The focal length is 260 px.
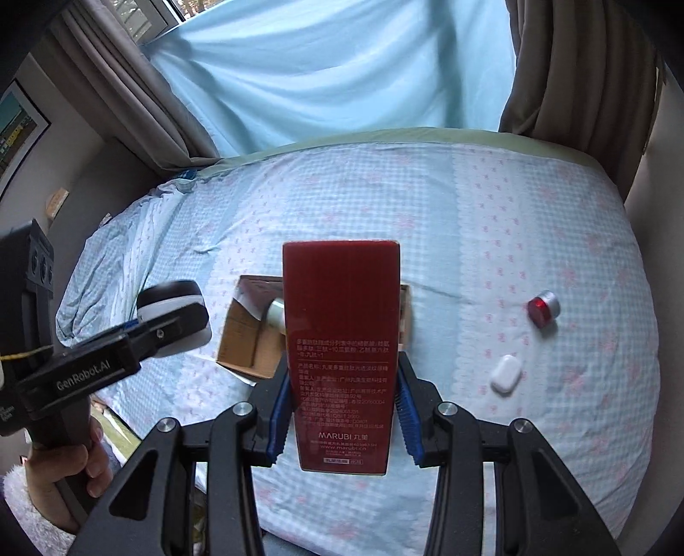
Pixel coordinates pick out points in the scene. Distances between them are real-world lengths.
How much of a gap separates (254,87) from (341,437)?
111.3 cm

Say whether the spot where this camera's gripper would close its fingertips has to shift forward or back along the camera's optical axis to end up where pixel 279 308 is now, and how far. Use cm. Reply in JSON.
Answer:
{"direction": "forward", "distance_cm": 31.0}

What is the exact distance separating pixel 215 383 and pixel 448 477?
22.02 inches

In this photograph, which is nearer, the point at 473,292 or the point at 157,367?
the point at 473,292

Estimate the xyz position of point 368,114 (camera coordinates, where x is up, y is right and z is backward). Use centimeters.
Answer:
(65.0, 9.1, -80.1)

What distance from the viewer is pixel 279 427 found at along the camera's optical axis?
2.84 inches

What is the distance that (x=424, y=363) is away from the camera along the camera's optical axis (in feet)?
1.301

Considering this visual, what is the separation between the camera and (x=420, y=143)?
0.581 m

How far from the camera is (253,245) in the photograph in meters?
0.616

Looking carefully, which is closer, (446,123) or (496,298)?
(496,298)

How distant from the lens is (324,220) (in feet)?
1.885

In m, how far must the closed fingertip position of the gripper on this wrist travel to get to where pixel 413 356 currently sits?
0.307

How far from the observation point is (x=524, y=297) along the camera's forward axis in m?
0.377

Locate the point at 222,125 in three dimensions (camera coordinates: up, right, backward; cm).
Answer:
(76.8, -55.2, -93.3)

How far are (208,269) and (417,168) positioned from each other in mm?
588

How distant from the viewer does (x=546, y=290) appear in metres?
0.365

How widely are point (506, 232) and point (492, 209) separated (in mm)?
60

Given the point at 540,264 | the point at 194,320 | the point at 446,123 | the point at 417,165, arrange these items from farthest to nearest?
1. the point at 446,123
2. the point at 417,165
3. the point at 540,264
4. the point at 194,320

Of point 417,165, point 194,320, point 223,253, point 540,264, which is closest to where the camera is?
point 194,320

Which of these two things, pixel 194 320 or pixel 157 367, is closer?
pixel 194 320

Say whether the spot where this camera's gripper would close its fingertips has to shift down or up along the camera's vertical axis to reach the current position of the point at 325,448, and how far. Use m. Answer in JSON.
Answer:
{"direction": "down", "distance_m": 0.027}

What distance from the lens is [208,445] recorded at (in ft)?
0.183

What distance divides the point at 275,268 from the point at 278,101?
72.7 centimetres

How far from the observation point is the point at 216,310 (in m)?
0.571

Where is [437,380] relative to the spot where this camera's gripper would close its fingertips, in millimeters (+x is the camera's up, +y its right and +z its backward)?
(-102, 148, -250)

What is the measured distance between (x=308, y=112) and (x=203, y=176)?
19.06 inches

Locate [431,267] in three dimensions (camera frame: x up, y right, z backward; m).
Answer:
(0.046, 0.158, -0.456)
